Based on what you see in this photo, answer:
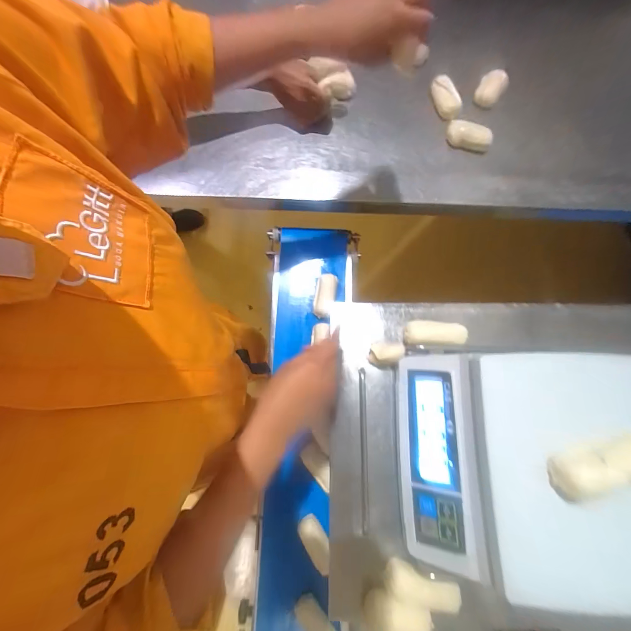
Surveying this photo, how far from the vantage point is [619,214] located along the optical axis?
0.59m

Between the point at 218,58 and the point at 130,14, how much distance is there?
0.09 meters

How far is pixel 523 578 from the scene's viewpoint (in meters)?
0.29

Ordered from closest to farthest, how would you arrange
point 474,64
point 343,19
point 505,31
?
point 343,19
point 505,31
point 474,64

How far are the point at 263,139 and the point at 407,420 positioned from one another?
0.64 metres

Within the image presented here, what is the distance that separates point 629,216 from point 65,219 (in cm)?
87.7

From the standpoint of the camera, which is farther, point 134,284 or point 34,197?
point 134,284

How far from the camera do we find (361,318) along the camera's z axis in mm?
491

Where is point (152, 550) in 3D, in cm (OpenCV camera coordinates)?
(-12.1, 17.6, 22.7)

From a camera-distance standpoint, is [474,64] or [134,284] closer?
[134,284]

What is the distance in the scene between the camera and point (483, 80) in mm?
634

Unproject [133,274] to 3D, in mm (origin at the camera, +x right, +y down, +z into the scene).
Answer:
(-131, -29, 218)

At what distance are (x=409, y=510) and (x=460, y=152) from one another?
2.033ft

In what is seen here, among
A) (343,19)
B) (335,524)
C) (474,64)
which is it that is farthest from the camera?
(474,64)

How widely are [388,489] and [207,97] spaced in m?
0.55

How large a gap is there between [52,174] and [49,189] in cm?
1.0

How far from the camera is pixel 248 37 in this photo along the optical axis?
1.140 feet

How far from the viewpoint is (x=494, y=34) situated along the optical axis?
851mm

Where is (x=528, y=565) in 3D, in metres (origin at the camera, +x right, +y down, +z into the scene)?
(0.210, 0.247, 0.299)

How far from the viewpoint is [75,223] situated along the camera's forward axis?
19.4 cm

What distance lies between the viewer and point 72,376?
17.2cm

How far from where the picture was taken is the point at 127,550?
0.20 metres

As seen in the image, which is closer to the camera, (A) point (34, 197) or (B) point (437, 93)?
(A) point (34, 197)
